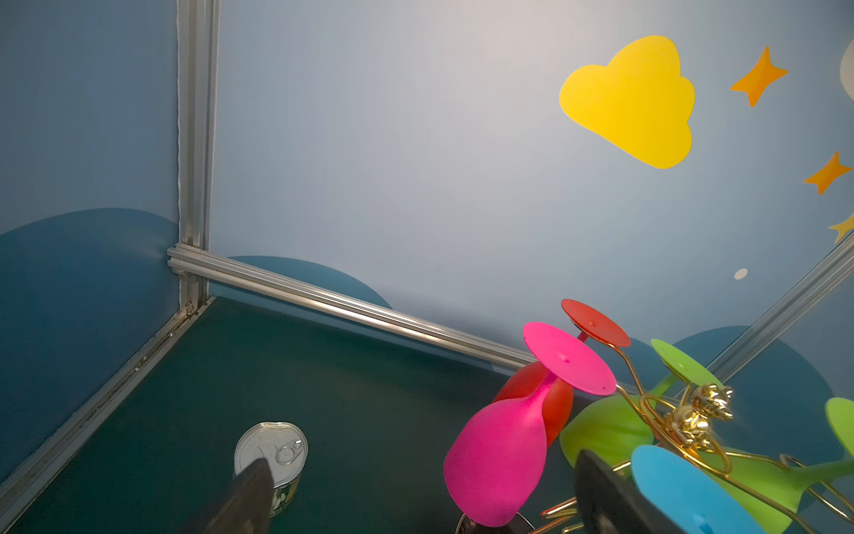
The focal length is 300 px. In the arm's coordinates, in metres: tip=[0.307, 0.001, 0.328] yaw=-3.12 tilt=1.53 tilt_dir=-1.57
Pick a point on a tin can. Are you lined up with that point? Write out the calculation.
Tin can: at (274, 442)
Where the gripper would land if lowered vertically: below the image
Gap right in the image ≈ -0.069 m
Gap up in the image ≈ 0.160 m
Image right, in the arm's axes = (cos(yaw), sin(yaw)) = (cos(-3.12), sin(-3.12)) = (-1.000, -0.022)
Image up, in the arm's axes = (-sin(yaw), cos(yaw)) = (0.022, -1.000)
Move = gap right * image right + gap up * image up = -0.069 * (-1.000, -0.022) + 0.160 * (0.022, -1.000) = (0.073, -0.158) m
Goal = tip + move = (0.307, 0.001) + (0.073, -0.158) = (0.380, -0.157) m
Length of the move = sqrt(0.073^2 + (-0.158)^2) = 0.174 m
Lined up (within 0.02 m)? 0.174 >= 0.02, so no
